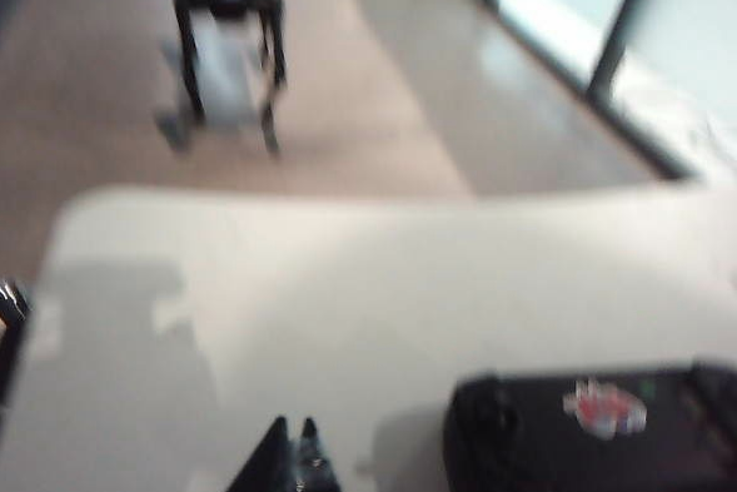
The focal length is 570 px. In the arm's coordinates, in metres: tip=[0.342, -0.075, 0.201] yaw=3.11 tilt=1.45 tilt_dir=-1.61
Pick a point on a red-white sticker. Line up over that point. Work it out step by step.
Red-white sticker: at (607, 411)
Going straight down, the gripper lands: below the image
Gap right in the image: about 0.183 m
Gap up in the image: about 0.161 m
Image right, in the arm's axes = (cos(yaw), sin(yaw)) = (cos(3.11), sin(3.11)) = (-1.000, 0.032)
Image up, in the arm's axes = (-sin(yaw), cos(yaw)) = (-0.032, -1.000)
Move = gap right * image right + gap up * image up = 0.183 * (-1.000, 0.032) + 0.161 * (-0.032, -1.000) = (-0.188, -0.155) m
New position = tip + move = (0.342, -0.075) + (-0.188, -0.155) = (0.154, -0.230) m
Length of the move = sqrt((-0.188)^2 + (-0.155)^2) = 0.244 m
Lined up before the move (within 0.02 m)? 0.244 >= 0.02, so no
